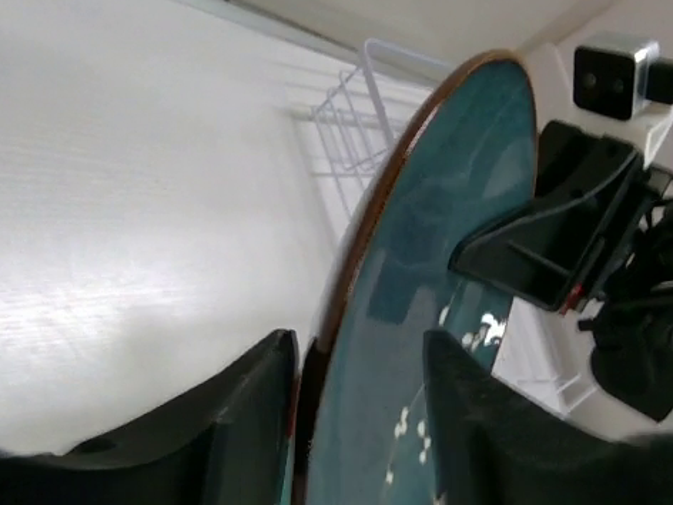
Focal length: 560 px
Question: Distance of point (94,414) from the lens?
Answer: around 36.0 cm

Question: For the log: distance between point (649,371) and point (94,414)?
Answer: around 36.5 cm

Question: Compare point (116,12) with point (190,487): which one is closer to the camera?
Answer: point (190,487)

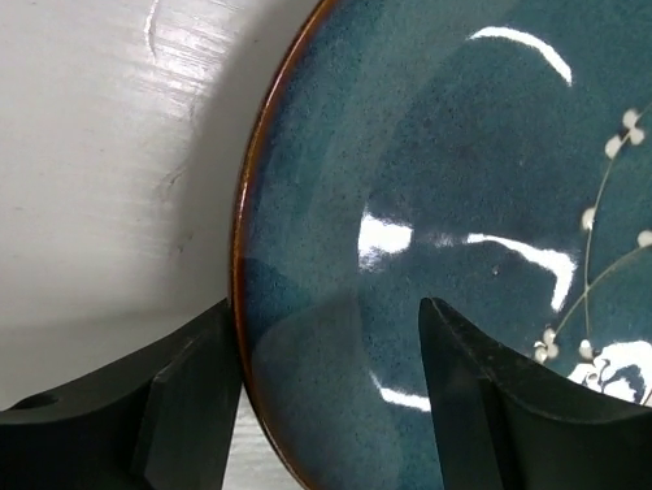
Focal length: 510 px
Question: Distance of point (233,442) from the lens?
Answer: around 15.9 cm

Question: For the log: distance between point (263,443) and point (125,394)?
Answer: around 9.7 cm

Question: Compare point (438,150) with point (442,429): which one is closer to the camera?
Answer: point (442,429)

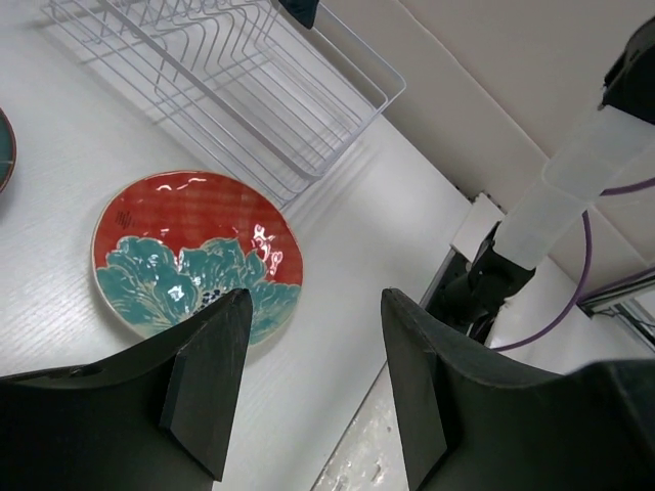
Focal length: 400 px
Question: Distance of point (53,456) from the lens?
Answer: around 5.0 cm

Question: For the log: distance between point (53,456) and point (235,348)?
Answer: around 7.7 cm

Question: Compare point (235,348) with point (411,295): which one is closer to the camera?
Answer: point (235,348)

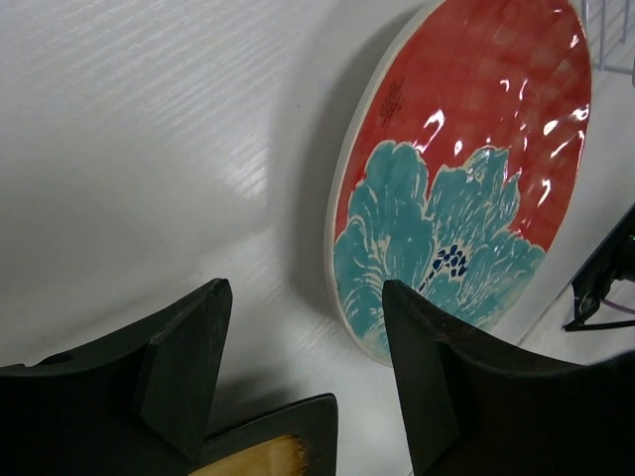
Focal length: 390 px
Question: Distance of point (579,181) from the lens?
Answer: around 34.7 cm

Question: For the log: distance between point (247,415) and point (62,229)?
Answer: around 13.2 cm

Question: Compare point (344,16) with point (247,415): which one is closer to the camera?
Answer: point (344,16)

